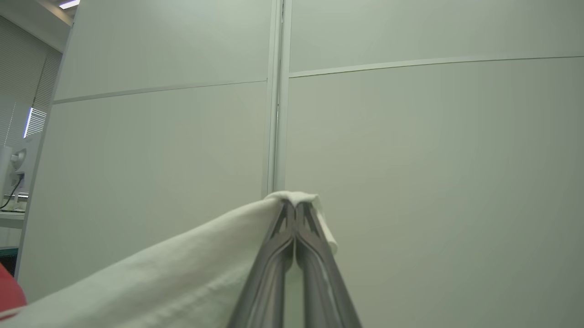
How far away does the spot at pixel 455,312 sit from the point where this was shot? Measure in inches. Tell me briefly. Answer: Roughly 20.4 inches from the viewpoint.
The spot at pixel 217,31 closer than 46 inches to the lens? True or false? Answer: True
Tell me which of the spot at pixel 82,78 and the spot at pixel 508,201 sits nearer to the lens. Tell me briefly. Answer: Pretty sure it's the spot at pixel 508,201.
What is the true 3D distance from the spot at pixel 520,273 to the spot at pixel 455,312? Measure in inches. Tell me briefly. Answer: The distance is about 7.0 inches.
